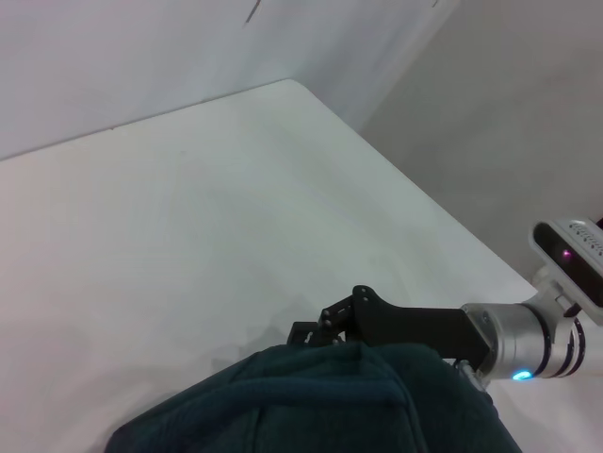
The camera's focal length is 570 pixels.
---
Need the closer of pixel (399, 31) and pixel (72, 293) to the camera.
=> Pixel (72, 293) is closer.
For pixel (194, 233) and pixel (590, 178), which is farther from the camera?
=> Pixel (590, 178), I'd say.
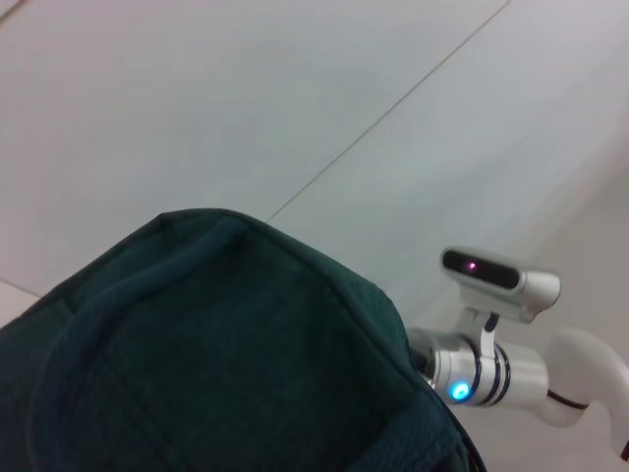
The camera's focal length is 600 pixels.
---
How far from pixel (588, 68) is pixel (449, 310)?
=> They're about 635 millimetres apart.
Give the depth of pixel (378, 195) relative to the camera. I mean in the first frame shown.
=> 718 millimetres or so.
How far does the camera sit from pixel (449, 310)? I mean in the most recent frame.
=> About 1415 millimetres from the camera.
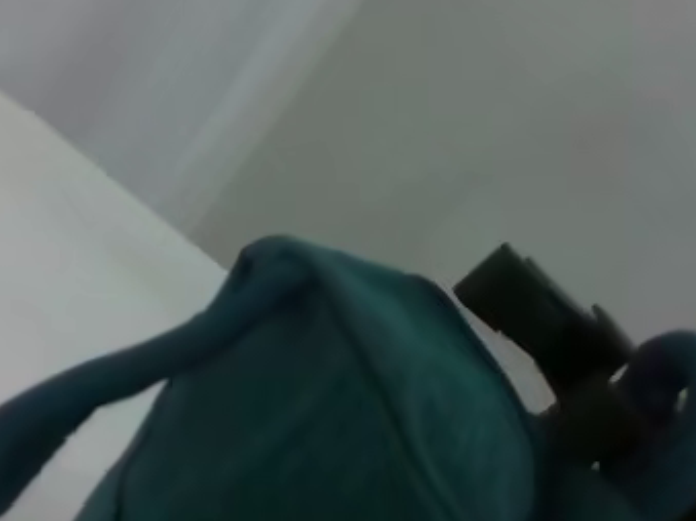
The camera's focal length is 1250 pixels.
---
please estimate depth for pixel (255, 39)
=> I'd estimate 1158 millimetres.
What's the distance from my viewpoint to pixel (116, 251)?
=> I'd estimate 665 millimetres.
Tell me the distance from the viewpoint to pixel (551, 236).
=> About 1472 millimetres.
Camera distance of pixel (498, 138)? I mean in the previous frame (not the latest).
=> It's 928 millimetres away.
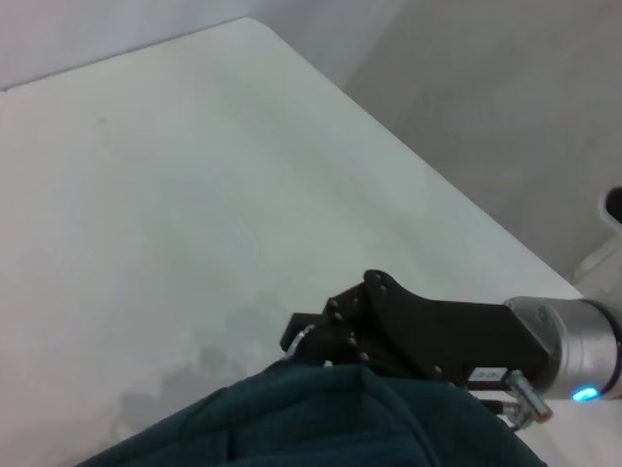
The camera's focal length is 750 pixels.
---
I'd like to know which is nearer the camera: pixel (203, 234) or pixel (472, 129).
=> Pixel (203, 234) is closest.
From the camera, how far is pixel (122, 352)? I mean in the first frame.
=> The camera is 375 millimetres from pixel (122, 352).
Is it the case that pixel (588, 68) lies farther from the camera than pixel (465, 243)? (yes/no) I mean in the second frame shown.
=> no
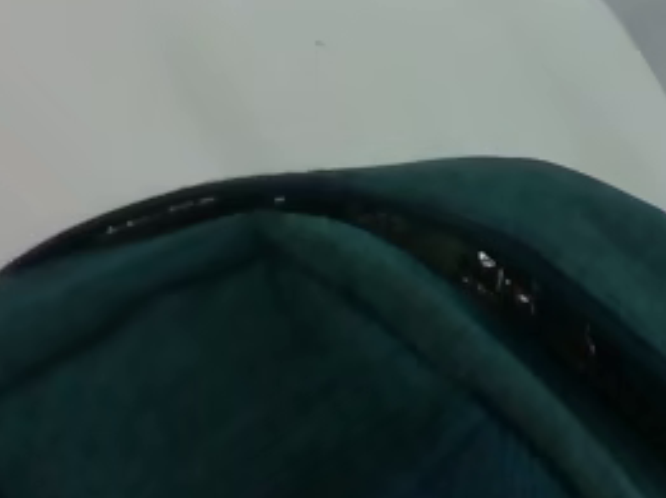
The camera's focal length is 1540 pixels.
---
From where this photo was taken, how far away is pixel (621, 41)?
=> Its depth is about 823 millimetres.
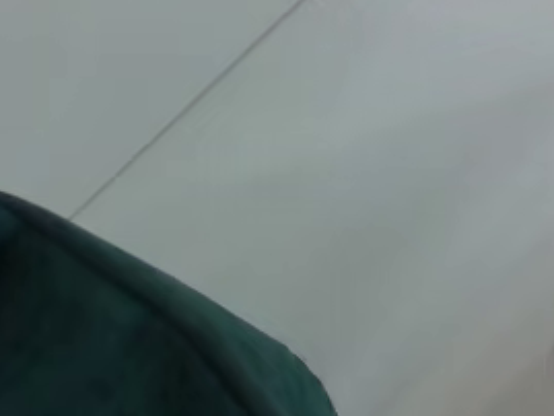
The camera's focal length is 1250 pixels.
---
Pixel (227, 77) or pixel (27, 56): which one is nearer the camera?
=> Closer: pixel (27, 56)
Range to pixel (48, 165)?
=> 618 millimetres or so.
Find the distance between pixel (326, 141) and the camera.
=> Around 806 millimetres.
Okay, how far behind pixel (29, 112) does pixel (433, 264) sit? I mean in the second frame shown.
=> 718 millimetres behind.
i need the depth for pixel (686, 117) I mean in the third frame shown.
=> It's roughly 1425 millimetres from the lens.
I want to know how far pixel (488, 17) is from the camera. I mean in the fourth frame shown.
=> Estimated at 1440 millimetres.
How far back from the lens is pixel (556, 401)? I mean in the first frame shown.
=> Estimated at 634 millimetres.
